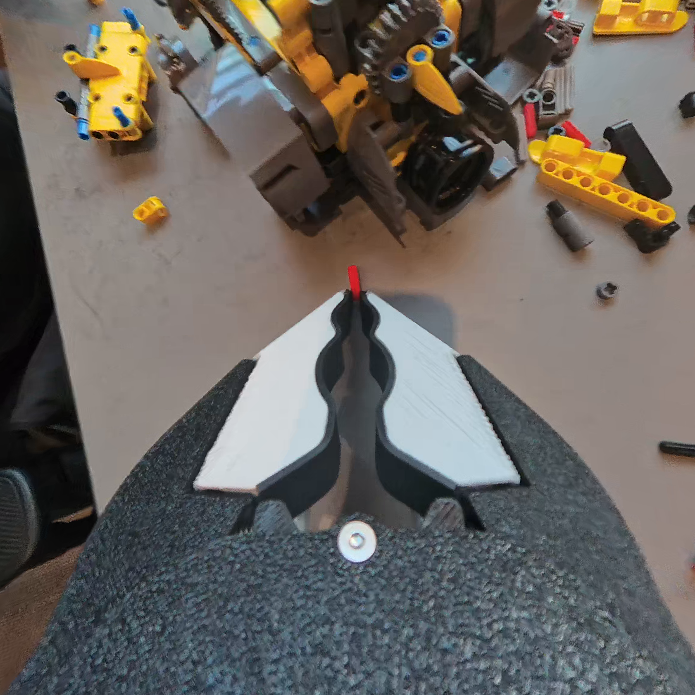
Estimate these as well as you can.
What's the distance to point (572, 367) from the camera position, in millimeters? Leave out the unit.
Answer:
136
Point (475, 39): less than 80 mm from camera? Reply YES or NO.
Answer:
NO
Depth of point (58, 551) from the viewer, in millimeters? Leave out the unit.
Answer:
298
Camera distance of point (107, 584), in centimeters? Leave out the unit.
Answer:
5.4
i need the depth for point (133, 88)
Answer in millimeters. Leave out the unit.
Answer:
174
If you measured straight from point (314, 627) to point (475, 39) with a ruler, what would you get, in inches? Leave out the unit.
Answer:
7.3
